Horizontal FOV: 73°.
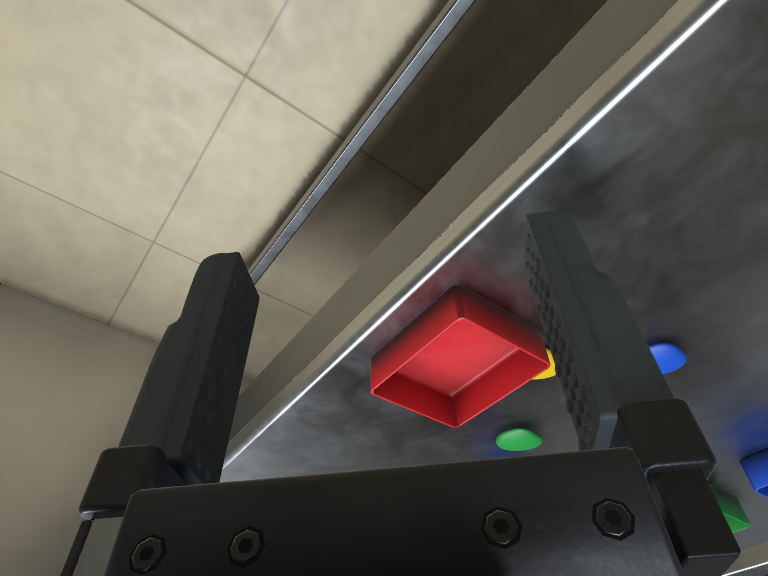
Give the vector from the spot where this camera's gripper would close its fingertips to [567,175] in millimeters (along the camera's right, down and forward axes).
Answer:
(143, -80, 273)

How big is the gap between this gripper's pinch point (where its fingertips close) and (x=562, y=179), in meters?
0.318

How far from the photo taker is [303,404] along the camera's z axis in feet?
2.013

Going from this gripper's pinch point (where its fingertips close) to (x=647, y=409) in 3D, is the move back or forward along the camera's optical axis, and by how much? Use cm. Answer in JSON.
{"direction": "back", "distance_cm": 5.1}

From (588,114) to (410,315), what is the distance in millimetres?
238

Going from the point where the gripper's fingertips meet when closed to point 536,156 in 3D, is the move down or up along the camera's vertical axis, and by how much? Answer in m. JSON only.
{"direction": "up", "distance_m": 0.094}

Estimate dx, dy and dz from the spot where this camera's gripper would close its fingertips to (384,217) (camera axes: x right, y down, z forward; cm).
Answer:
(0.1, -19.2, 134.0)

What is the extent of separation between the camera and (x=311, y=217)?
146.6 centimetres

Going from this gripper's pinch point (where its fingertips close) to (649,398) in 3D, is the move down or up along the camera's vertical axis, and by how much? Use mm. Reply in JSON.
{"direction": "down", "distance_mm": 25}

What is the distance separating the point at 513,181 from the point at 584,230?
8.0cm

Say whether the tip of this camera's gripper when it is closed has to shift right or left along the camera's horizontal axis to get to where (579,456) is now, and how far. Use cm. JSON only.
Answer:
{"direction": "right", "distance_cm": 2.5}

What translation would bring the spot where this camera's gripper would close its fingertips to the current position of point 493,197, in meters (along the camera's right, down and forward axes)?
(0.090, -0.067, 0.298)

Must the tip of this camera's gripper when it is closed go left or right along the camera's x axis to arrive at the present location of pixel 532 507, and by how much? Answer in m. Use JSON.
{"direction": "right", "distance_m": 0.018}

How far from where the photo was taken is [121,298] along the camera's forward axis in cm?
167.4

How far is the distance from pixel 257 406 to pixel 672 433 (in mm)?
727

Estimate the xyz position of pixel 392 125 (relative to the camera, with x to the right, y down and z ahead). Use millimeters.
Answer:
(21, -400, 1278)

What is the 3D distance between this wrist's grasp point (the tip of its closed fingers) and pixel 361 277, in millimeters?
509

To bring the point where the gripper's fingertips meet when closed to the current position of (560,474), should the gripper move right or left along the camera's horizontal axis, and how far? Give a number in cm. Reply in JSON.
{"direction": "right", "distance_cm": 2.2}

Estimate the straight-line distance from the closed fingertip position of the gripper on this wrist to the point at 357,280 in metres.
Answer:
0.516

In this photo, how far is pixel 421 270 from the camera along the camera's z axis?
478mm
